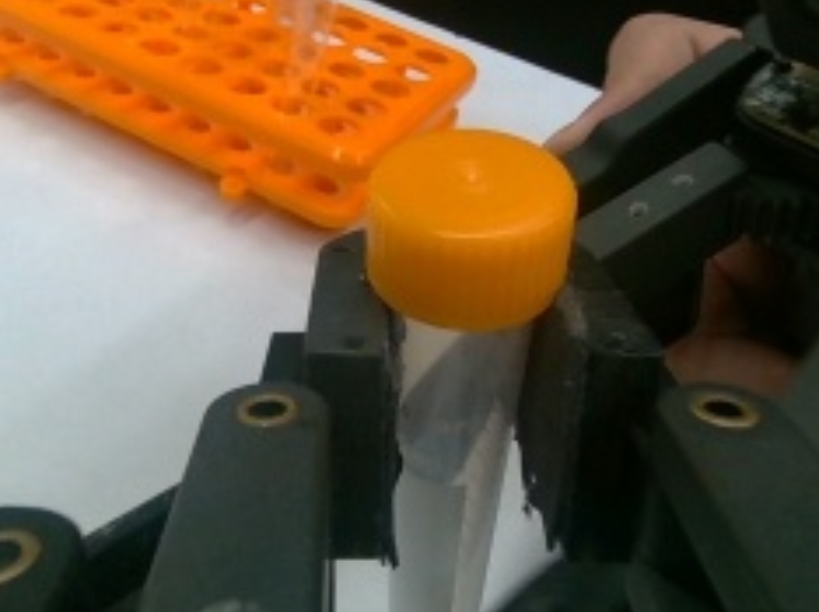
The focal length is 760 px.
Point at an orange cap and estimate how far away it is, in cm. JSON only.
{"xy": [470, 225], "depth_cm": 8.2}
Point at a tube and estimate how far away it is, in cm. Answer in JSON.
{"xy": [453, 442], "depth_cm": 9.4}
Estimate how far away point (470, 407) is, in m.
0.093
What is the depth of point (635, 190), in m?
0.141
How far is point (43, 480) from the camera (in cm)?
22.0
